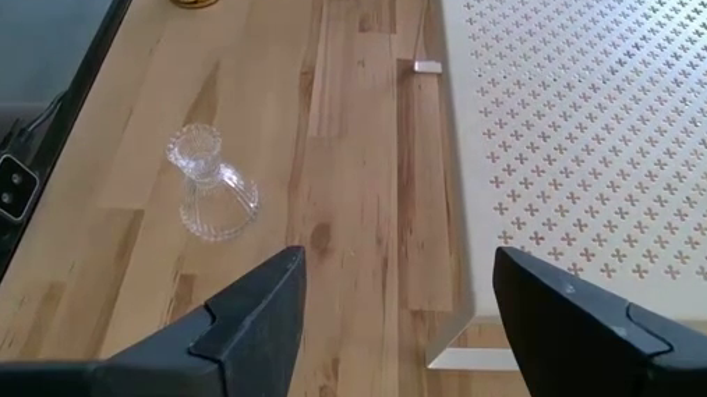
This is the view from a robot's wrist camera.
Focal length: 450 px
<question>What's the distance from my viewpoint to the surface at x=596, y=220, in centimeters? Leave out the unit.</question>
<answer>22.8</answer>
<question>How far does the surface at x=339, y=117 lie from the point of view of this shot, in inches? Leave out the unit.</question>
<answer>17.9</answer>
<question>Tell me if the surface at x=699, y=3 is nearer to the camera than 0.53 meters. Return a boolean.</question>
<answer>true</answer>
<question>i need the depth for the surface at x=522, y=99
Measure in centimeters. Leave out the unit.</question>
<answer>26.8</answer>
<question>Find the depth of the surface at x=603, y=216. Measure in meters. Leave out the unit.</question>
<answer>0.229</answer>
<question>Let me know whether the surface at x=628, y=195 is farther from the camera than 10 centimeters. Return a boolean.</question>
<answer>true</answer>
